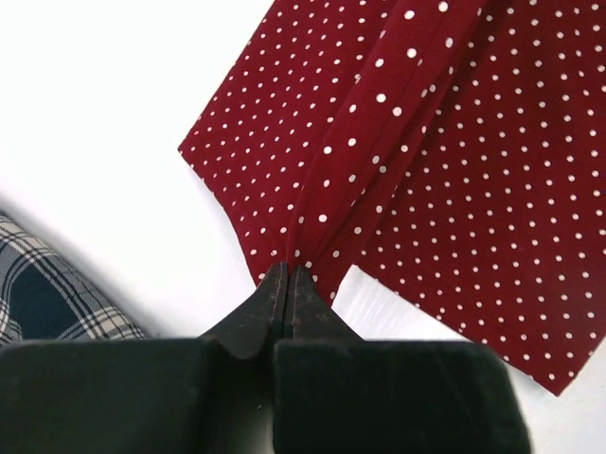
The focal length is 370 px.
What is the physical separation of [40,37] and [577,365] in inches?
19.05

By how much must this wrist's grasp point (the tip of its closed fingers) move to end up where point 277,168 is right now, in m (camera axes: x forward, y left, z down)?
(0.119, 0.014, -0.062)

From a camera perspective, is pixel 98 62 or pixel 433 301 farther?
pixel 98 62

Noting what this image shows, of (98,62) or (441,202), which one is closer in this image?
(441,202)

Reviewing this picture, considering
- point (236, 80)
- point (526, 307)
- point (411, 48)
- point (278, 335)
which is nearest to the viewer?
point (278, 335)

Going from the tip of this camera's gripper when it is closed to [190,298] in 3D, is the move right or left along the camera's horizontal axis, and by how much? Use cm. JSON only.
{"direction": "left", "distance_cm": 8.9}

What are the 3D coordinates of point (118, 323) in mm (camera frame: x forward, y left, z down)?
(289, 147, 72)

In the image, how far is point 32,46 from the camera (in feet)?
1.050

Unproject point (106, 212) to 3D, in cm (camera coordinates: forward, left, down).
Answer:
(31.7, 17.2, -1.7)

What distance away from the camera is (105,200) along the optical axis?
1.039 feet

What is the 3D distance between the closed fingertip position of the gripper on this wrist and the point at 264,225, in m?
0.124

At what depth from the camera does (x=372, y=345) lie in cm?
3.4

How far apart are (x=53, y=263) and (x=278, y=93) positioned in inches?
8.93

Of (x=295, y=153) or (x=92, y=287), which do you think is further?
(x=92, y=287)

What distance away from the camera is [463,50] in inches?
8.72

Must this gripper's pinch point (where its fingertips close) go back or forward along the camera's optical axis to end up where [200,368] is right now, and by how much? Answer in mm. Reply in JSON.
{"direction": "back", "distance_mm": 113}

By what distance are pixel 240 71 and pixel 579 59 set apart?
0.726 feet

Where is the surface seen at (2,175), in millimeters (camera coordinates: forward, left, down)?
(341, 283, -53)

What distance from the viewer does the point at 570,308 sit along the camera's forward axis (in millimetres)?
234

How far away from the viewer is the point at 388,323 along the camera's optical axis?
10.51 inches

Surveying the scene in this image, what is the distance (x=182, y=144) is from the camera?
0.292m

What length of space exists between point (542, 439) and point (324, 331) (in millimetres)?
259

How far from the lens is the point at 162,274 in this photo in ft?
1.016

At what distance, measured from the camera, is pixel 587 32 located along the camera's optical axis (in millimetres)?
217

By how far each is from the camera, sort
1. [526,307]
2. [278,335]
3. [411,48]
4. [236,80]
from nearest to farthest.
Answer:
[278,335]
[411,48]
[526,307]
[236,80]

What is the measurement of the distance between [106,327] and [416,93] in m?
0.273

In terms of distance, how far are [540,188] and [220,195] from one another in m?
0.221
